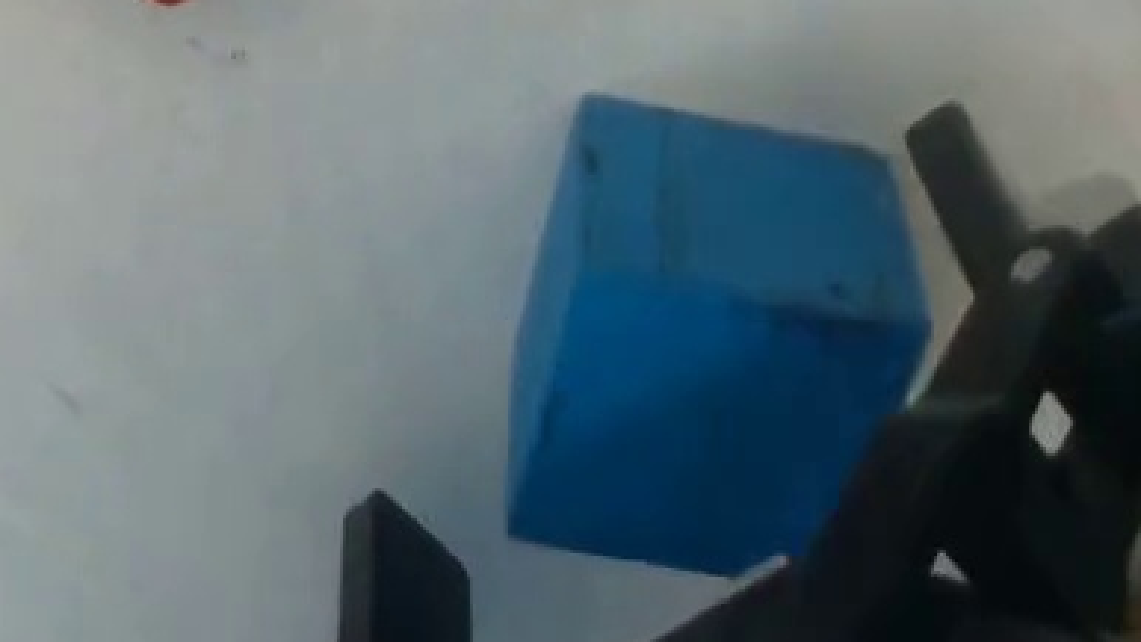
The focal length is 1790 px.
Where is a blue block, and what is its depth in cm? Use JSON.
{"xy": [725, 326], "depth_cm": 24.6}
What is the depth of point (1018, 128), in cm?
27.4
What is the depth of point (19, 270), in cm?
30.2
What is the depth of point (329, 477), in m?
0.327
